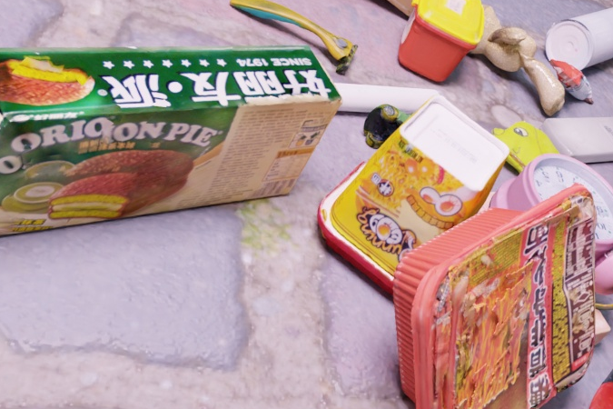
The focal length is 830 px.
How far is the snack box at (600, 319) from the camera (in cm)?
72.8
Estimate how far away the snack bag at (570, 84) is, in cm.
98.4
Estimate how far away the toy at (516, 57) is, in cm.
95.3
